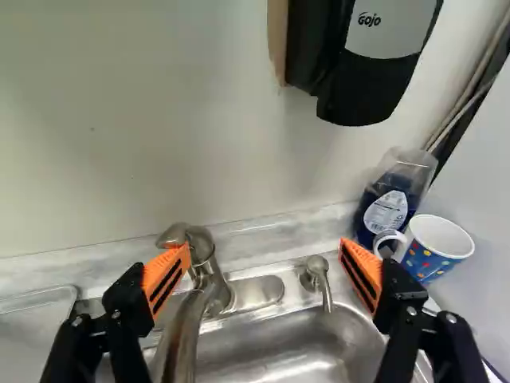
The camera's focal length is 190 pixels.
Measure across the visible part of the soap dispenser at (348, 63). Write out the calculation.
Physical span ≈ 13.2 cm
Edges: (286, 63), (417, 63)
Apparent span = 417 - 286 = 131 px
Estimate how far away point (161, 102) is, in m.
0.229
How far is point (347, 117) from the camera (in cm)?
19.4
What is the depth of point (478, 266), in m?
0.287
